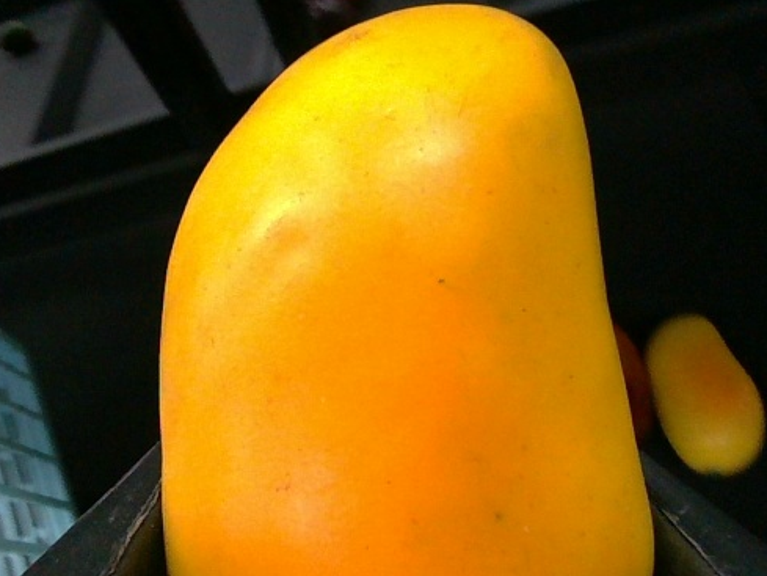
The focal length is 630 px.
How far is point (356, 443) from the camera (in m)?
0.06
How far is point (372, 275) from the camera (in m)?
0.07
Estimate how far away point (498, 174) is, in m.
0.07
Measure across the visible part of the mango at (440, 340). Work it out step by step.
Physical size: about 5.5 cm
Opposite edges: (162, 340), (614, 340)
Apparent size = 614 - 162 = 452 px
